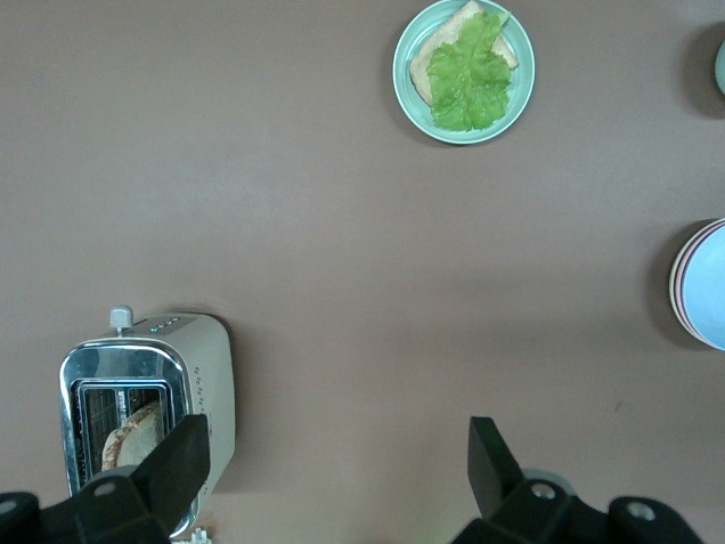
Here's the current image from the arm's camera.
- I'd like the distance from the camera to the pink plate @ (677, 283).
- Roughly 63.4 centimeters from the viewpoint.
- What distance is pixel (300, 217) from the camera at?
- Estimated at 66.2 centimeters.
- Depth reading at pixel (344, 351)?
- Maybe 68.2 centimeters.
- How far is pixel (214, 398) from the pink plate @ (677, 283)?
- It's about 67.7 centimeters.
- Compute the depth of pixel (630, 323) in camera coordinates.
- Close to 67.5 centimeters.
